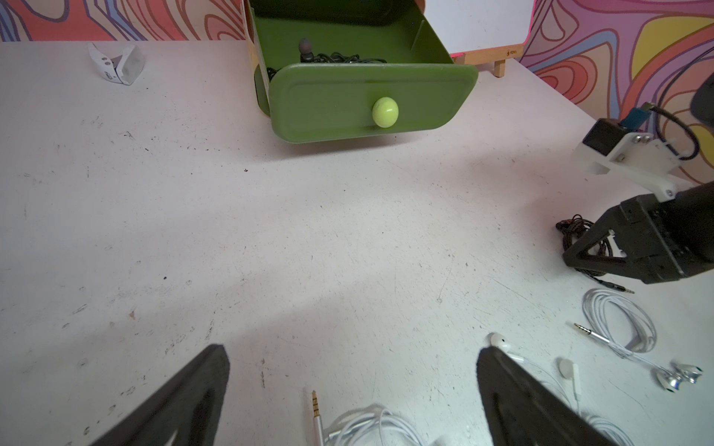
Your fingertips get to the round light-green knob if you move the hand 2.4 cm to the right, 6.9 cm up and 17.3 cm forward.
